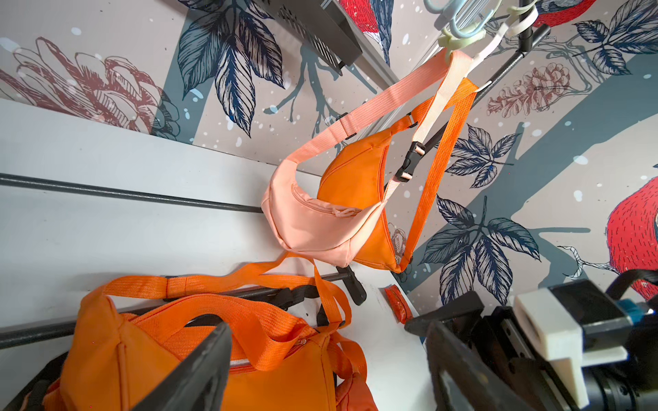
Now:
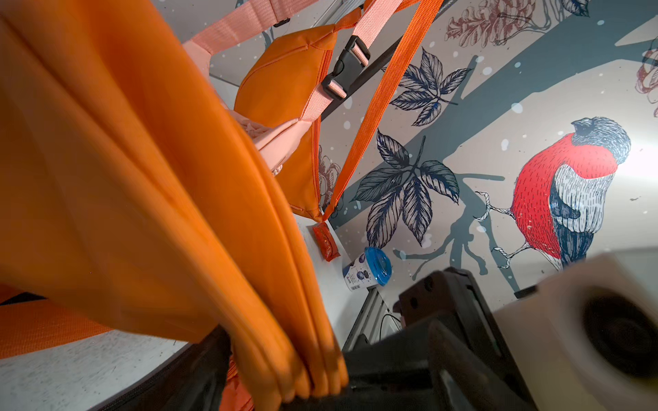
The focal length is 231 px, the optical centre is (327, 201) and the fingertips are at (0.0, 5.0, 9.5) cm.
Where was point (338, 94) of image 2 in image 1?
[406, 178]
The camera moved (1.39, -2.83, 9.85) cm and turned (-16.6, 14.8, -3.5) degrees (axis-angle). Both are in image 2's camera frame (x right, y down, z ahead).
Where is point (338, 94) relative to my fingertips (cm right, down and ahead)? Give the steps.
Same point in image 1: (406, 178)
Lens distortion: small, but non-square pixels can throw off triangulation
Depth ≈ 28.8 cm
Right of the camera ≈ 1.4 cm
Down from the camera ≈ -12.4 cm
Offset = (right, down, depth) − fingertips = (1.4, -12.4, 28.8) − (0.0, 5.0, 9.5) = (1.4, -17.4, 19.3) cm
Would the fingertips close on that exact spot? no
